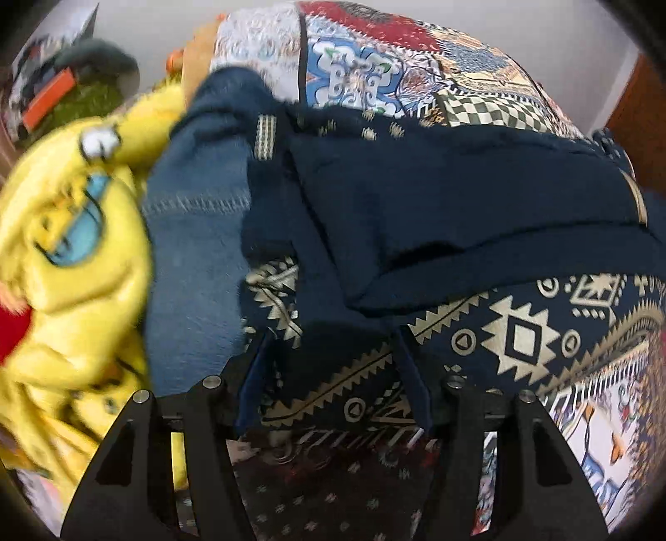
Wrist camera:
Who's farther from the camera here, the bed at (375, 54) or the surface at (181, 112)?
The bed at (375, 54) is further away.
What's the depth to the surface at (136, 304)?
About 10.6 cm.
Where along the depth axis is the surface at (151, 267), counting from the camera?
11.6 cm from the camera.
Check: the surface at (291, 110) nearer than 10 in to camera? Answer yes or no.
Yes
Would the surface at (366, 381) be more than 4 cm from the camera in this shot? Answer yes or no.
Yes
